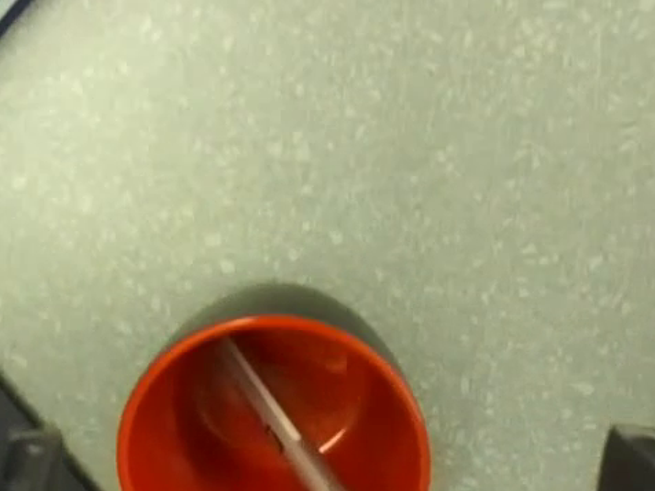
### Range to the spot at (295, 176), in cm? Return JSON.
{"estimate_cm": 35.9}

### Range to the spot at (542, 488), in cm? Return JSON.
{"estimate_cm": 37.9}

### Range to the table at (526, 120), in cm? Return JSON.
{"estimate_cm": 35.7}

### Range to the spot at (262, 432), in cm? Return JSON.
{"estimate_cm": 36.2}

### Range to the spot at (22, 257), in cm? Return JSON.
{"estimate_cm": 36.3}

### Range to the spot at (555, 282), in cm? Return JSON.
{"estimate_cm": 36.6}

